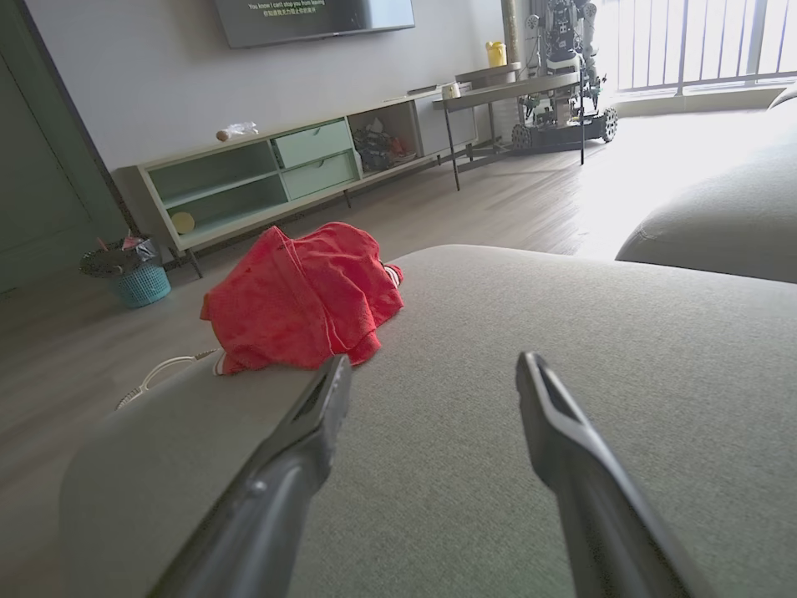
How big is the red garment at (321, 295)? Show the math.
Actual span ≈ 16.7 cm
Opposite edges: (204, 304), (398, 290)
Span in pixels = √((398 - 204)² + (304 - 290)²) = 195 px
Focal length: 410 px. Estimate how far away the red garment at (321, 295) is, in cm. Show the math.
Depth = focal length · actual span / span in pixels = 410 · 16.7 / 195 = 35.1 cm
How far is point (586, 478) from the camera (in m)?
0.07
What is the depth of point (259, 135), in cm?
189.0
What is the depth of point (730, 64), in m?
2.91
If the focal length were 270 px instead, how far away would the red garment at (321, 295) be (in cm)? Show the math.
Depth = focal length · actual span / span in pixels = 270 · 16.7 / 195 = 23.1 cm
